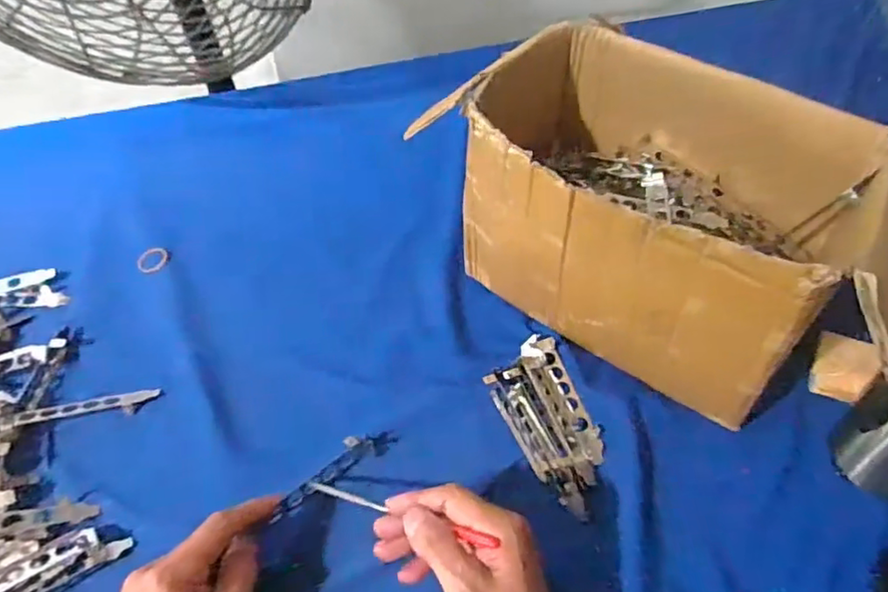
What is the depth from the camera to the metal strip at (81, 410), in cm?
52.0
